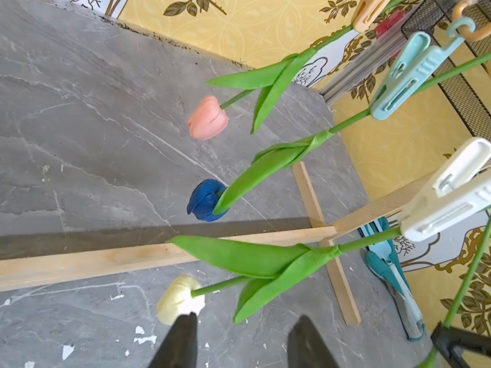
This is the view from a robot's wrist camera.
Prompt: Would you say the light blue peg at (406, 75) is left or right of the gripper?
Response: Right

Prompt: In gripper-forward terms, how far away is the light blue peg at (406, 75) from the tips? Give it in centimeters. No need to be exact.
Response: 14 cm

